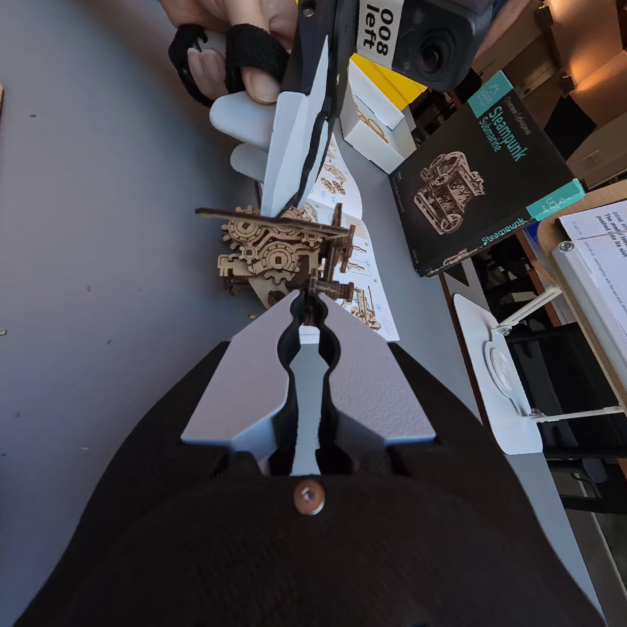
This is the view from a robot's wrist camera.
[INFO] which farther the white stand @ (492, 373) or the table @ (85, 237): The white stand.
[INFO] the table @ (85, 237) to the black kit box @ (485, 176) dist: 14.9 inches.
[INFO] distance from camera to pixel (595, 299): 10.5 inches.
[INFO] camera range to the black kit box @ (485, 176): 12.0 inches.
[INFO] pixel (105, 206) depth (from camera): 5.8 inches.
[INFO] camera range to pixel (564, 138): 58.9 inches.
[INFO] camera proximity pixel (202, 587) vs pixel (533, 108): Pixel (202, 587).
